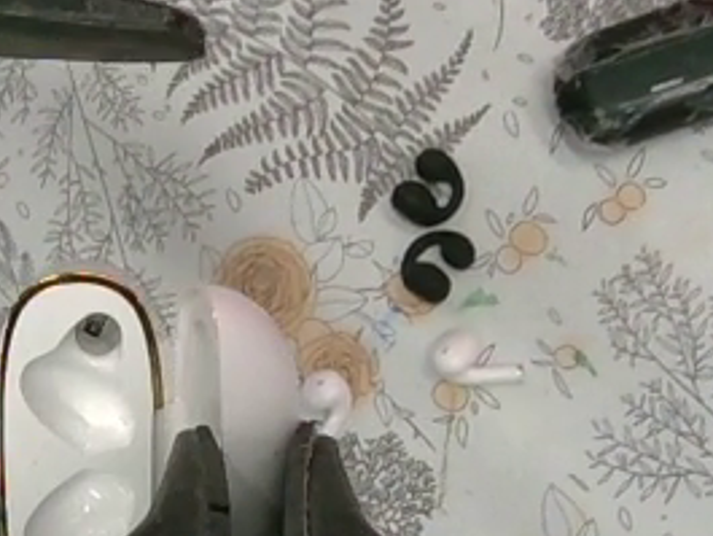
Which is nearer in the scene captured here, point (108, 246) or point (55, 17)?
point (55, 17)

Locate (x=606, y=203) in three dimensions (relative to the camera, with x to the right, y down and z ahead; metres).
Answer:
(0.085, -0.022, 0.371)

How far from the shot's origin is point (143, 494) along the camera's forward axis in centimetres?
15.1

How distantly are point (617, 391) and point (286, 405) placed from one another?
0.800ft

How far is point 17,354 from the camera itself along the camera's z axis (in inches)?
5.71

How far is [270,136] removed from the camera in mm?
400

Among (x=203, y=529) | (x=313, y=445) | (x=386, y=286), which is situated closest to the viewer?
(x=203, y=529)

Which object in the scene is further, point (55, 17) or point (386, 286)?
point (386, 286)

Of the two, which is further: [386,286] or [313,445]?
[386,286]

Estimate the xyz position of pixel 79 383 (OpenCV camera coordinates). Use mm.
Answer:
(-39, 16, 148)

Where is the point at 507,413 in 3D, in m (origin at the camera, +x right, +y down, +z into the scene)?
(0.052, 0.051, 0.371)

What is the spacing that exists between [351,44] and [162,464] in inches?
10.64

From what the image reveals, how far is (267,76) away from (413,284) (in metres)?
0.099

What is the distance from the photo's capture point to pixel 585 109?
354mm

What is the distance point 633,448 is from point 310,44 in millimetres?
186

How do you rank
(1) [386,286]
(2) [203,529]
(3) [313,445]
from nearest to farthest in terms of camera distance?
(2) [203,529] → (3) [313,445] → (1) [386,286]

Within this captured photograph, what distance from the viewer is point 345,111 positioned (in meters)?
0.395

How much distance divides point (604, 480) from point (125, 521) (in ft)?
0.799

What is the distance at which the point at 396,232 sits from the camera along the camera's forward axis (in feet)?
1.265

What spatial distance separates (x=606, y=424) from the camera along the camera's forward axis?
0.363 metres

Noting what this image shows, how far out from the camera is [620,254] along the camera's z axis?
368 millimetres

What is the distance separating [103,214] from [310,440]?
0.293 m

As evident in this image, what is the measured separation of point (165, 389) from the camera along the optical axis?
15.3 centimetres
